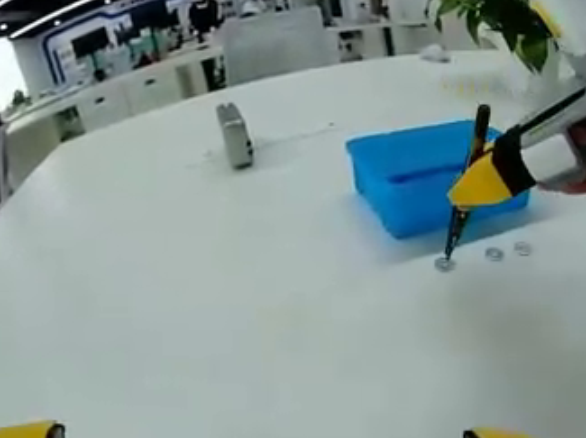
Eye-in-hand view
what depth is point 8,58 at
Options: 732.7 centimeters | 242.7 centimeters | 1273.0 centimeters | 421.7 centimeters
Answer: 421.7 centimeters
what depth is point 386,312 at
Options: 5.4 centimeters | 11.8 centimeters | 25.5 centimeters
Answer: 25.5 centimeters
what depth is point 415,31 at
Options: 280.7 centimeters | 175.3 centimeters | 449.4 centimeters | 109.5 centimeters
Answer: 280.7 centimeters
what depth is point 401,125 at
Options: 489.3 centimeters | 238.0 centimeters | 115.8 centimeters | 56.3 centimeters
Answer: 56.3 centimeters
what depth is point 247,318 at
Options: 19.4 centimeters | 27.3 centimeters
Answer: 27.3 centimeters
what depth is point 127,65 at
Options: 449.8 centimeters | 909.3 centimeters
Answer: 449.8 centimeters
